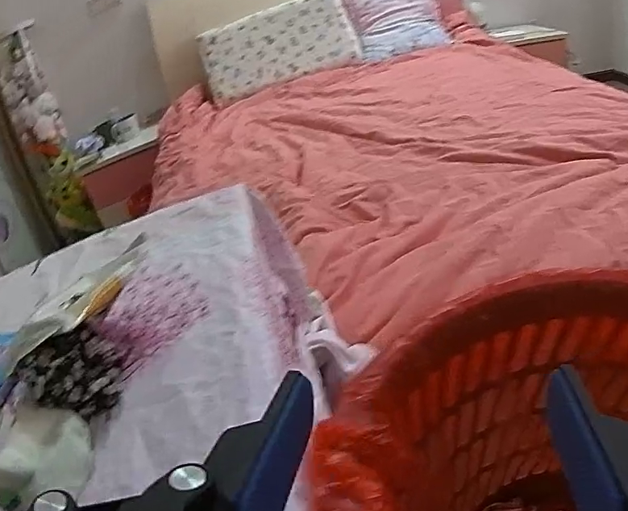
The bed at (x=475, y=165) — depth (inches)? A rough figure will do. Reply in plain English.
Estimated at 40 inches.
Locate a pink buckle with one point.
I'd need a view that shows the pink buckle, and this one doesn't.
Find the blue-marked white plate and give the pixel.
I can't find the blue-marked white plate in this picture.
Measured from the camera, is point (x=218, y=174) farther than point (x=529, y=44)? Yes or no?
no
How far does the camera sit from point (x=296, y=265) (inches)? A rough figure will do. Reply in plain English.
Estimated at 23 inches.
